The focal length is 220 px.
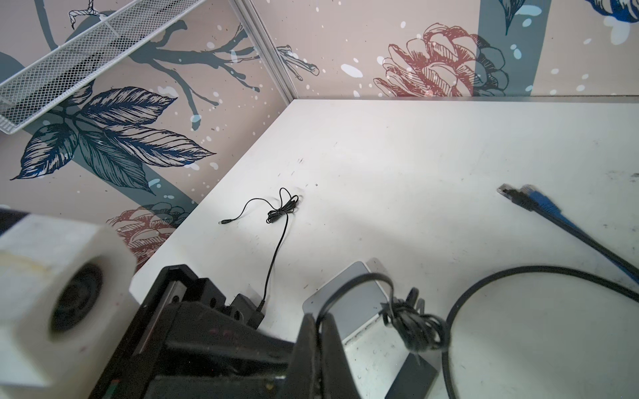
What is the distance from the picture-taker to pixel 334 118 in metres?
0.574

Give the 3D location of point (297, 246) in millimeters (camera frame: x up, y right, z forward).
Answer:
(-83, -37, 390)

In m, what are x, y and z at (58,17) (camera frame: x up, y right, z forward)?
(0.315, -0.489, 0.421)

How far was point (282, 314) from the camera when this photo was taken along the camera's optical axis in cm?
32.9

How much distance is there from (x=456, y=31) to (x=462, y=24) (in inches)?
0.52

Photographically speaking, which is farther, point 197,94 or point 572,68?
point 197,94

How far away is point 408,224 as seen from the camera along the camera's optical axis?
326 millimetres

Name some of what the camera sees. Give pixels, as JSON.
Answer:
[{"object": "flat grey switch", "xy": [348, 297]}, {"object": "cable", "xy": [413, 323]}]

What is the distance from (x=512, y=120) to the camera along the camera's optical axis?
13.88 inches

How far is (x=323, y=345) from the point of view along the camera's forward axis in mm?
74

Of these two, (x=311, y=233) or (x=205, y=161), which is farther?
(x=205, y=161)

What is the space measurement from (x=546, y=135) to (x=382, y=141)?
236mm

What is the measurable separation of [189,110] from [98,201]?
0.295 metres

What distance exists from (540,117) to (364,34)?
363 mm

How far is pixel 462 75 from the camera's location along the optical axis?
0.435 m

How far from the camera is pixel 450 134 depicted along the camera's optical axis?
38.8cm

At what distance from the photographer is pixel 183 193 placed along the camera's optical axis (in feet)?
2.124

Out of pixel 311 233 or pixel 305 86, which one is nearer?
pixel 311 233
